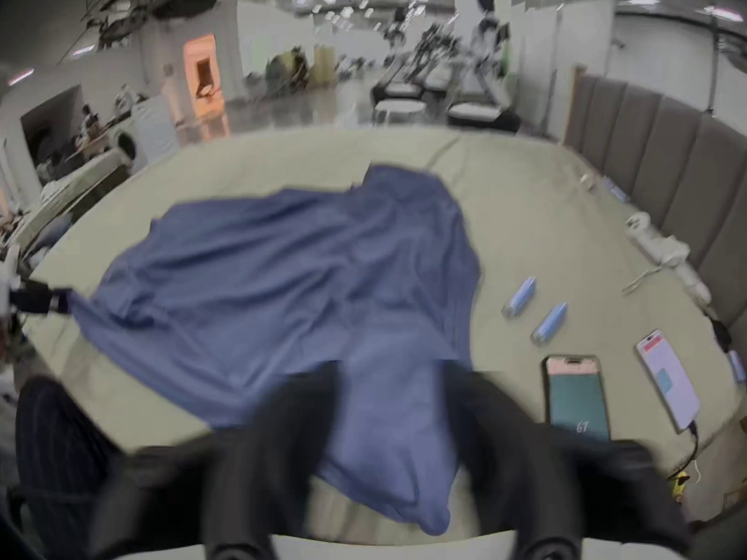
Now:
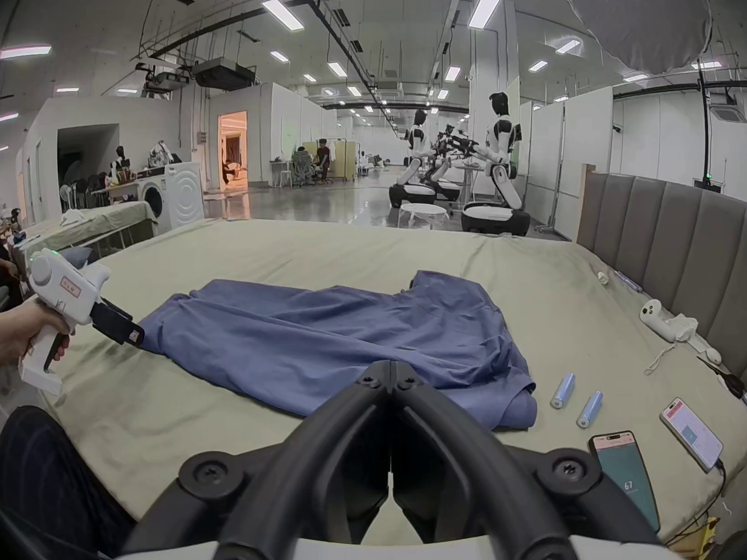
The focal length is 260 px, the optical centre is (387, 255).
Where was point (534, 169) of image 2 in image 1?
[526, 71]
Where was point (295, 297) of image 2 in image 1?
[246, 206]
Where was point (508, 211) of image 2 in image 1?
[496, 110]
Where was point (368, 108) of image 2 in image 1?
[347, 11]
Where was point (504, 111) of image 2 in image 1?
[490, 8]
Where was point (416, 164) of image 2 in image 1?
[398, 63]
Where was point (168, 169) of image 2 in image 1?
[135, 109]
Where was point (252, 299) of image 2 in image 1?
[206, 215]
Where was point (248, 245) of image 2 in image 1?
[211, 163]
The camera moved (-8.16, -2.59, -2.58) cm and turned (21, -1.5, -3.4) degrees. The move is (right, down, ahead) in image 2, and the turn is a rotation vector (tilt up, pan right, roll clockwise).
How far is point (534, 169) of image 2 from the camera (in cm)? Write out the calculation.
In image 1: (526, 71)
Lens distortion: too large to triangulate
Estimated depth ≈ 359.2 cm
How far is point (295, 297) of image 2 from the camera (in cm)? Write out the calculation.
In image 1: (246, 206)
Lens distortion: too large to triangulate
Estimated depth ≈ 51.2 cm
